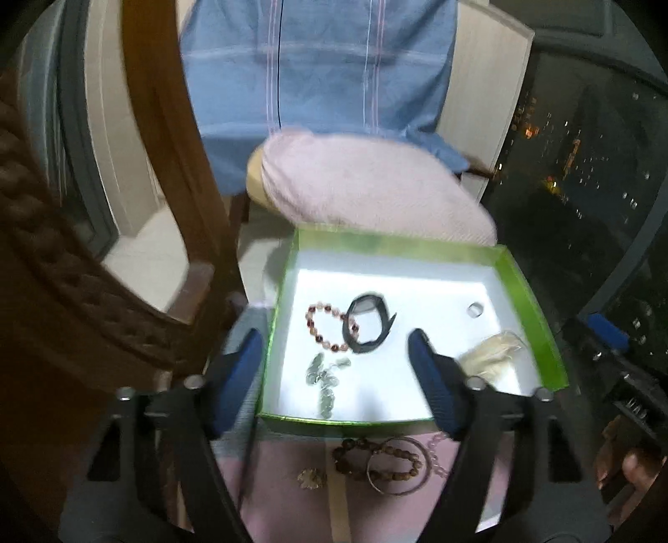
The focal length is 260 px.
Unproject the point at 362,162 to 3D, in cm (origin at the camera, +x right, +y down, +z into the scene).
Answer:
(4.8, -17.6, 41.6)

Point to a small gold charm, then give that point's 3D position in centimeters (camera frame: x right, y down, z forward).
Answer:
(310, 478), at (-1.9, 17.3, 15.3)

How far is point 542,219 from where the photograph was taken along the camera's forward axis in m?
0.712

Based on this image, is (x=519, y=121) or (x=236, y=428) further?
(x=519, y=121)

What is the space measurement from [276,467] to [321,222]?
0.267 m

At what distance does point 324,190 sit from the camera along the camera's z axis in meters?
0.325

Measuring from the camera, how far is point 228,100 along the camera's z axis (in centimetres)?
62.4

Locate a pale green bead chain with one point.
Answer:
[325,378]

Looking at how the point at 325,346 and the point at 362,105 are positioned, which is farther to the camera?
the point at 362,105

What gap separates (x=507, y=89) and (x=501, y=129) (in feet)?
0.634

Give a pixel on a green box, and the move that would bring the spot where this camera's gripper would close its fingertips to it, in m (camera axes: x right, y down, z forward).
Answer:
[517,284], offset (0.226, -0.011, 0.126)

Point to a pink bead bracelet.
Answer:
(328, 328)

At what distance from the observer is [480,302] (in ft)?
1.017

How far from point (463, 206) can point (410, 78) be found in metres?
0.625

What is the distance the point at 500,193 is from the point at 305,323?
1109mm

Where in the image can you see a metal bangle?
(397, 465)

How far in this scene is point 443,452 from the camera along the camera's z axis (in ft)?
0.578

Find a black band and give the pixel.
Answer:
(370, 326)

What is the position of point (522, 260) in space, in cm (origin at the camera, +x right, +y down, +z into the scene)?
(74.8, -1.8, 82.4)

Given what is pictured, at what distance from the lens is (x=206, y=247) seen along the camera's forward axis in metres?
0.184

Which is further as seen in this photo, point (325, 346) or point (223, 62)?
point (223, 62)

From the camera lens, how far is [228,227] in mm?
207

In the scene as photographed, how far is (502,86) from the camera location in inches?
26.38
